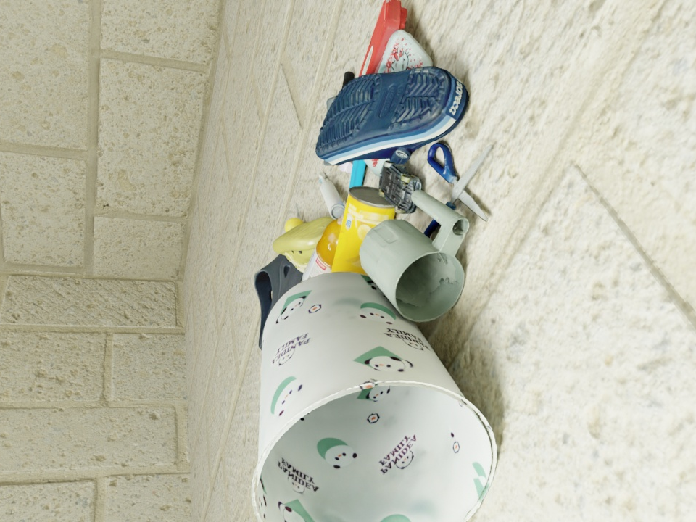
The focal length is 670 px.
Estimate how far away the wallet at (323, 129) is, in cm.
115.7
